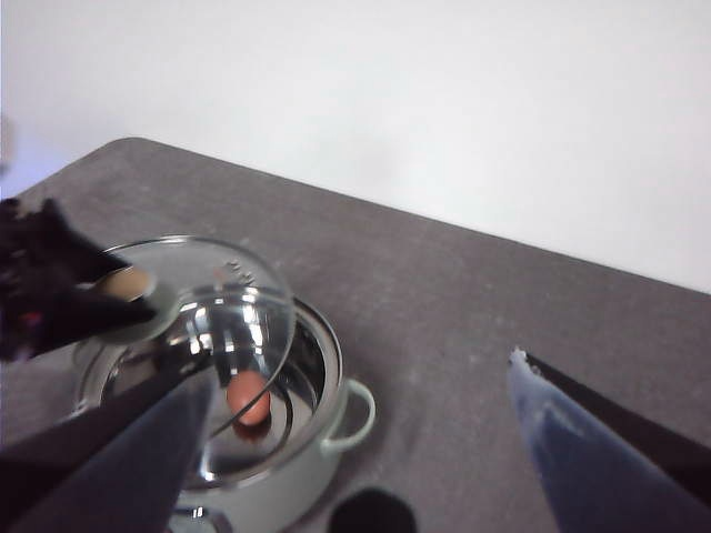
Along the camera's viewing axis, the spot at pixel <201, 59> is 88.4cm out.
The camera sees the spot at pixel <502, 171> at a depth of 79.9cm.
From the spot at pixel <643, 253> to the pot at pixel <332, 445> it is 61.1cm.
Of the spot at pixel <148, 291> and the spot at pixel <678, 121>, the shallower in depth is the spot at pixel <148, 291>.
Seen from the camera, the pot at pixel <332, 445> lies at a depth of 43.6cm.
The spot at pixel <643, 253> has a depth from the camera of 79.0cm.
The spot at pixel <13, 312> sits 34.2cm from the camera.
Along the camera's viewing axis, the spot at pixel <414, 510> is 51.7cm out.
